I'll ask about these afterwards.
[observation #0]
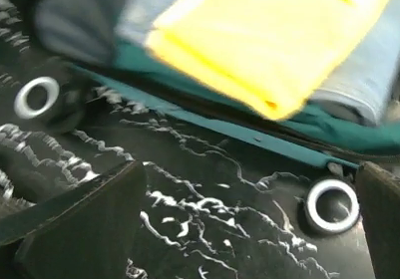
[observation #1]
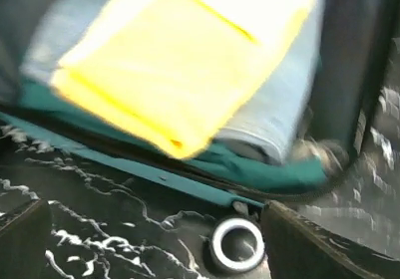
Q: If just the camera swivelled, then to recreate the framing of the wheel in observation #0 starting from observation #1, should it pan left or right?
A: left
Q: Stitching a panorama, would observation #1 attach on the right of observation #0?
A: yes
